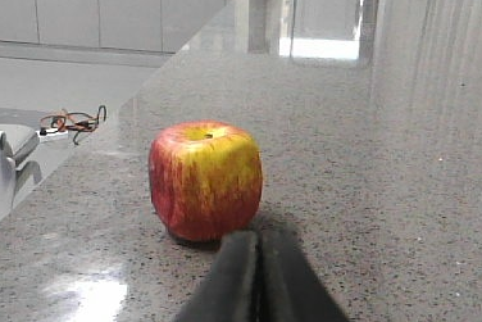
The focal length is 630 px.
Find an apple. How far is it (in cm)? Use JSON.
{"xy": [205, 180], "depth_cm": 36.6}
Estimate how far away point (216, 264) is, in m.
0.106
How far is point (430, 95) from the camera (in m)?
0.729
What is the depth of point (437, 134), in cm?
60.1
